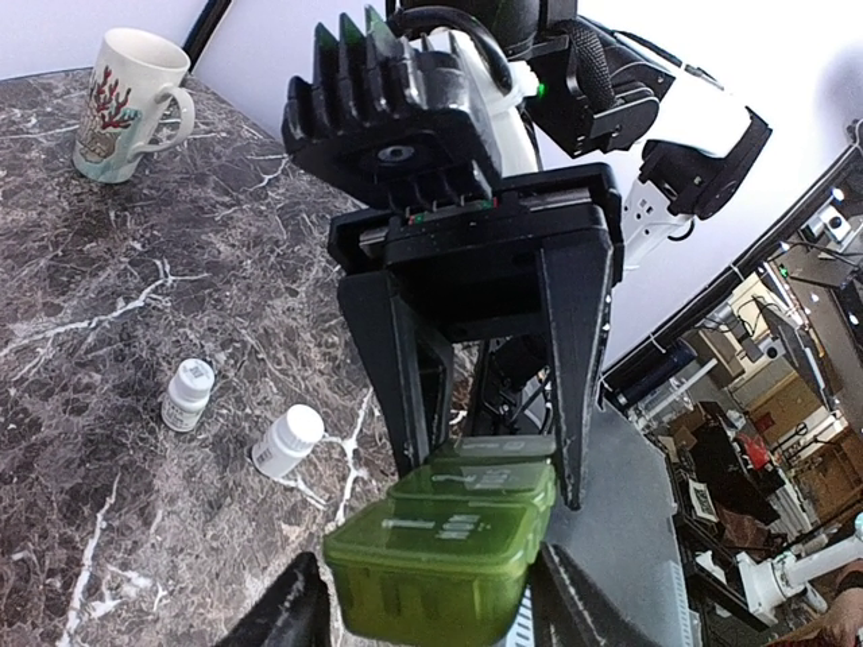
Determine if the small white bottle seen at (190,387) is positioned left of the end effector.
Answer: Yes.
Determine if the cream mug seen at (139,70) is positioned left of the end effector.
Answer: Yes.
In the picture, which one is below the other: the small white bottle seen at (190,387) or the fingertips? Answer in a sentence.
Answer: In the picture, the fingertips are below the small white bottle seen at (190,387).
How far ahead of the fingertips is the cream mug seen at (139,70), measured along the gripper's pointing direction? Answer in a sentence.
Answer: The remaining forward travel before the fingers are even with the cream mug seen at (139,70) is 30.2 centimeters.
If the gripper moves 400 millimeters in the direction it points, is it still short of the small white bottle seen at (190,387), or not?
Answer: No.
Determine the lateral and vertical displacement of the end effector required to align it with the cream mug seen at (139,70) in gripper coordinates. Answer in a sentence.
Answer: Aligning the claw with the cream mug seen at (139,70) in the gripper's own frame takes 24.4 centimeters to the left and 16.3 centimeters up.
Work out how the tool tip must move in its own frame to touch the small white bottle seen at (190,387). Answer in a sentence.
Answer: Using the gripper's own axes, the move from the fingertips to the small white bottle seen at (190,387) is 14.8 centimeters to the left, 5.6 centimeters down and 16.3 centimeters forward.
